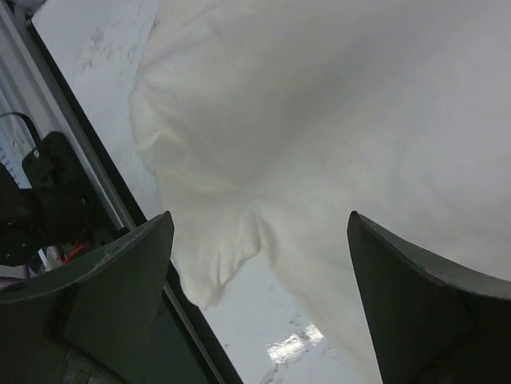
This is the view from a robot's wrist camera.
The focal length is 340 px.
1. Tell me if the cloth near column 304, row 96 is further right than the fingers.
Yes
2. What forward advance puts the fingertips level with the cloth?
7.1 in
